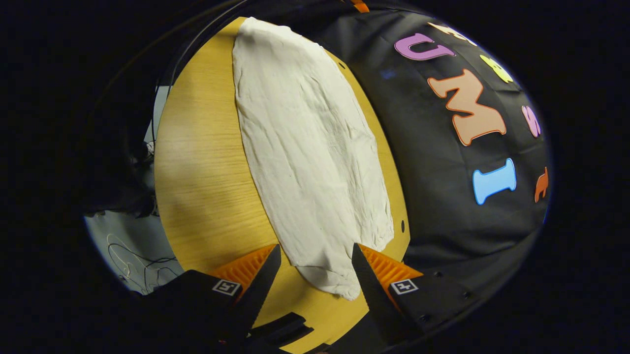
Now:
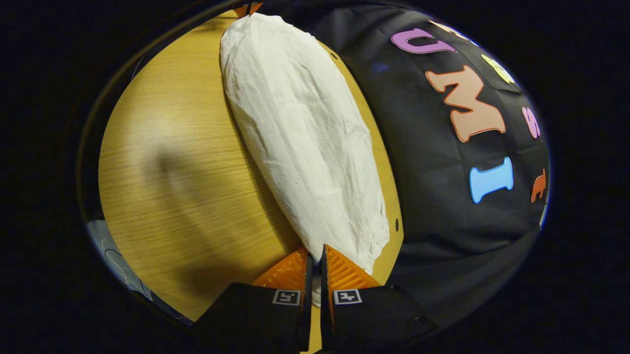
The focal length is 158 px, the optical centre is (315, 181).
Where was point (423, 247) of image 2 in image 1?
[429, 249]
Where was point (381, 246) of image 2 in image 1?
[385, 240]
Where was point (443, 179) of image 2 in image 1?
[447, 181]
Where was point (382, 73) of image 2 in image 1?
[387, 82]
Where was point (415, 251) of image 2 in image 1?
[421, 253]
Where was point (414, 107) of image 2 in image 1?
[418, 114]
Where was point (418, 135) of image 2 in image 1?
[422, 141]
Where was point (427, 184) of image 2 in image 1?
[432, 187]
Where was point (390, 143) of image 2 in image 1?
[396, 149]
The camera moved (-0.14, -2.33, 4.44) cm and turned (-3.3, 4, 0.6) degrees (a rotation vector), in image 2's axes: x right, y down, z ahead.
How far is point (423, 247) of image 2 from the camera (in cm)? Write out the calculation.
In image 1: (429, 249)
Lens distortion: too large to triangulate
Estimated depth: about 57.9 cm
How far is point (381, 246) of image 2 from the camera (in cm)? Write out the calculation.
In image 1: (385, 240)
Lens distortion: too large to triangulate
Estimated depth: about 30.3 cm
